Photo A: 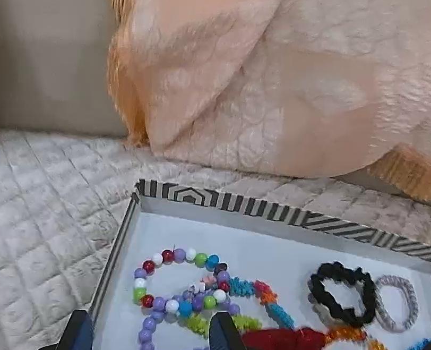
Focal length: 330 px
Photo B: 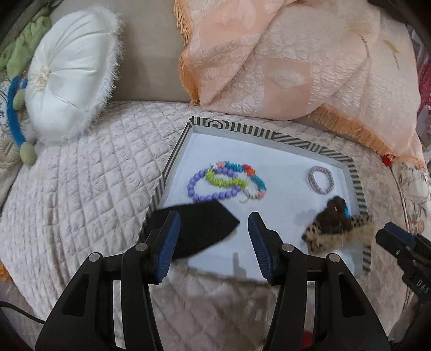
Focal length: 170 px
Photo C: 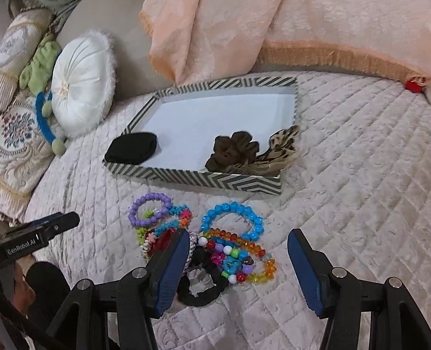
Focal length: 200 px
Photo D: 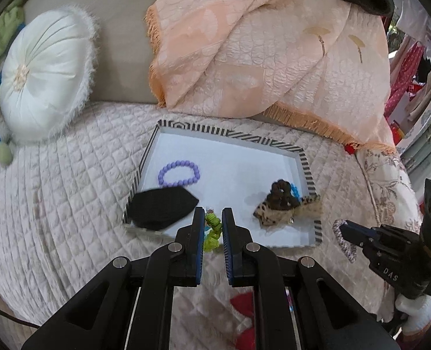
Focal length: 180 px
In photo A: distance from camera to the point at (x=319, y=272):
25.6 cm
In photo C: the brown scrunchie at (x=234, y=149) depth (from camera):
22.9 cm
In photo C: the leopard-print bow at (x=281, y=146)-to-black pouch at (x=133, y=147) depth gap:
12.7 cm
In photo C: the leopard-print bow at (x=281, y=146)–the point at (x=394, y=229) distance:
16.1 cm
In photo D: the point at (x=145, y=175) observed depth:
30.6 cm
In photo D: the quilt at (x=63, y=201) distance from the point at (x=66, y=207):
1.4 cm
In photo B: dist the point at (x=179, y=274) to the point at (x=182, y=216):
7.7 cm
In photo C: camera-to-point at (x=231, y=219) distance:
22.8 cm
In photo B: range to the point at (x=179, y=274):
17.3 cm
